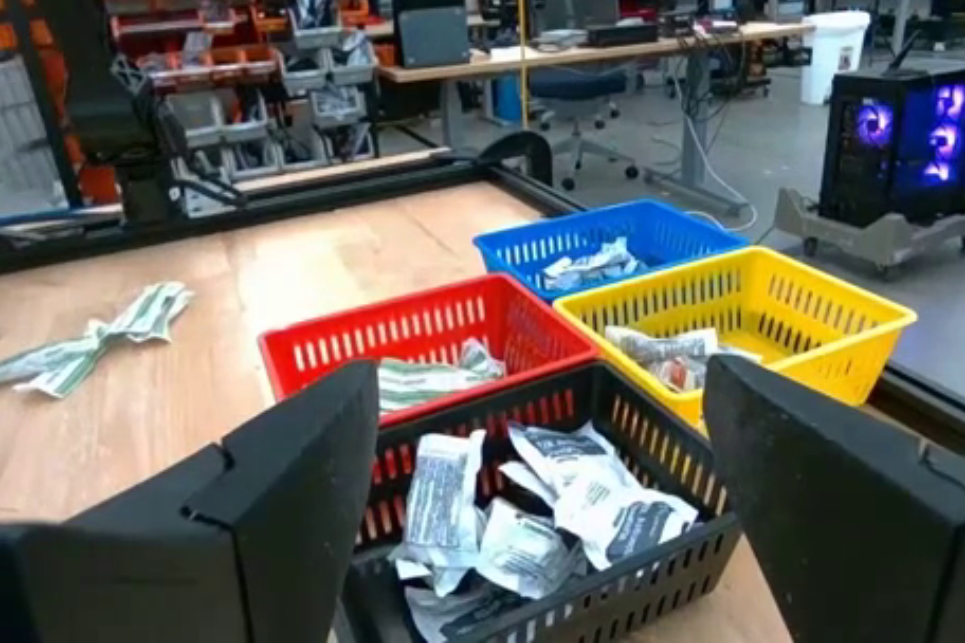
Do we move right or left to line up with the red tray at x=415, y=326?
left

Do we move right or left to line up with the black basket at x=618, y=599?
right

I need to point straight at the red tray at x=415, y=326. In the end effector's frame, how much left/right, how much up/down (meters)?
left: 0.044 / down: 0.120

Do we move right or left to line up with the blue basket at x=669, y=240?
right

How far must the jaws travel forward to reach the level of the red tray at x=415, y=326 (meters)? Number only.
0.275

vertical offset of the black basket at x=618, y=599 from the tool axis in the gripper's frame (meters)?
down: 0.137

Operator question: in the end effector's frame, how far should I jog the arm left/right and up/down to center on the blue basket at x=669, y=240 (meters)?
right: 0.133 / down: 0.101

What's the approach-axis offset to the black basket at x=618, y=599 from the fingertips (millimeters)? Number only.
88

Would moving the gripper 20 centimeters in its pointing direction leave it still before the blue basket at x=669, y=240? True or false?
True.

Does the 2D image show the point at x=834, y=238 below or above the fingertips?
Above.

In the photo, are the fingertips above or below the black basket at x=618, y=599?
Above.

